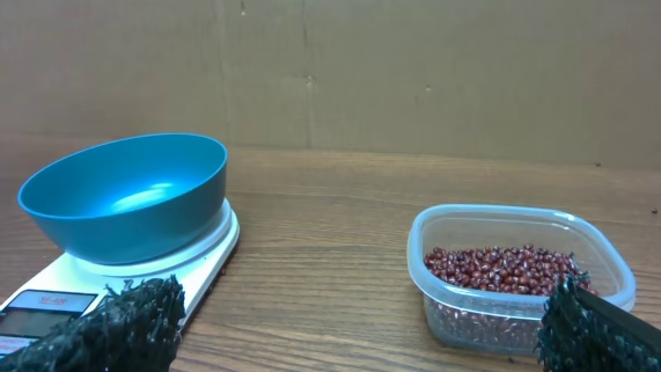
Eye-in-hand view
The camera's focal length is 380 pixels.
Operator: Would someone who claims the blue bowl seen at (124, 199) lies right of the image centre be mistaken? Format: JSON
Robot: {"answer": "yes"}
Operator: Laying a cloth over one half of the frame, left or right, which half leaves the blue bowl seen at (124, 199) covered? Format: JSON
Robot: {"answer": "left"}
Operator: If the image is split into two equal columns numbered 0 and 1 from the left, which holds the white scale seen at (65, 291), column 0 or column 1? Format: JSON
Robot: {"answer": "column 0"}
